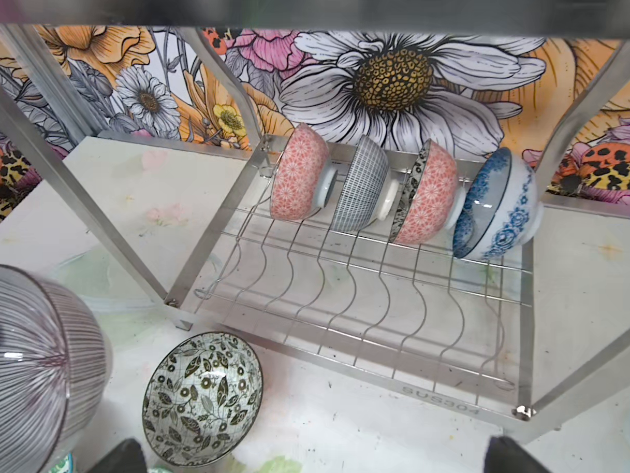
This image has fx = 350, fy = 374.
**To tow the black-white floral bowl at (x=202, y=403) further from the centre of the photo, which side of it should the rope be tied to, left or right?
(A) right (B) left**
B

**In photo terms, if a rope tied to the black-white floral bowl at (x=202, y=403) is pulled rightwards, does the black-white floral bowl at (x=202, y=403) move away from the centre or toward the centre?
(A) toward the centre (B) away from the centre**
A

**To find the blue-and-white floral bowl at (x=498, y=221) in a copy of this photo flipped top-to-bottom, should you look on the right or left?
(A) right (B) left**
A

